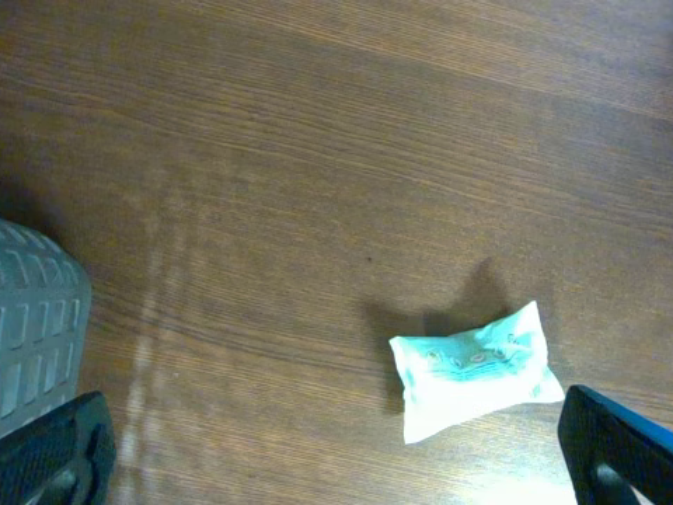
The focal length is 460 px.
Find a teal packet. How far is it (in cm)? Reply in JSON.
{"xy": [476, 372], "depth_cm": 34.0}
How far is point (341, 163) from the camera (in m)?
0.383
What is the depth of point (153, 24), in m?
0.382
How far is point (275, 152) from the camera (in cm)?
38.1
